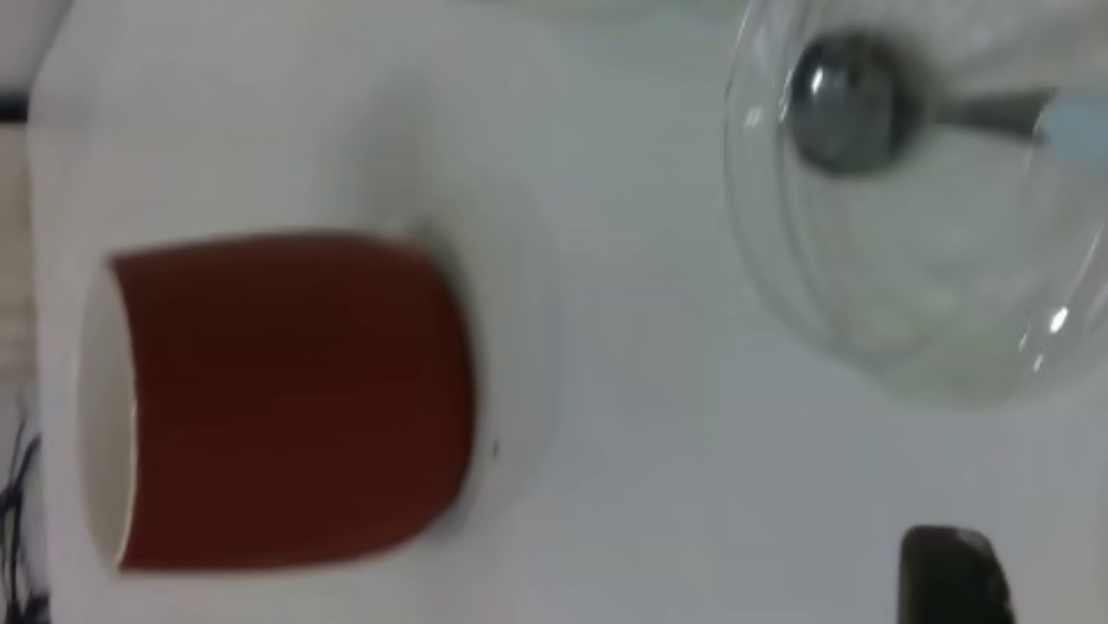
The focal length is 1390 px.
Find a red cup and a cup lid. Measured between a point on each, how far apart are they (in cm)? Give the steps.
Red cup: pixel (279, 392), depth: about 34.6 cm
Cup lid: pixel (965, 268), depth: about 23.1 cm
Offset in the image plane: about 15.2 cm
Depth offset = 34.6 - 23.1 = 11.5 cm
Total distance = sqrt(offset in the image plane^2 + depth offset^2) = sqrt(15.2^2 + 11.5^2) = 19.1 cm
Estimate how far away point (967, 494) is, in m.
0.231
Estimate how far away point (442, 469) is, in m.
0.375
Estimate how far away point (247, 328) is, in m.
0.347
